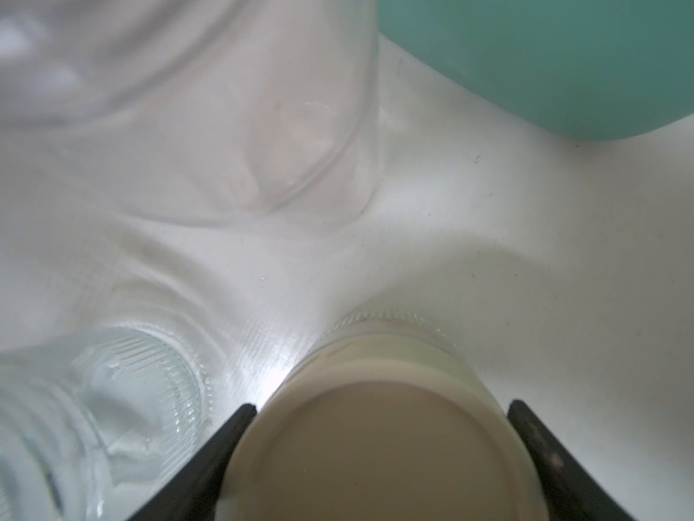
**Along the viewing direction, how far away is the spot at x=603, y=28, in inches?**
The depth is 3 in.

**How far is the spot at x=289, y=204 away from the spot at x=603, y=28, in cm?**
Somewhere around 13 cm.

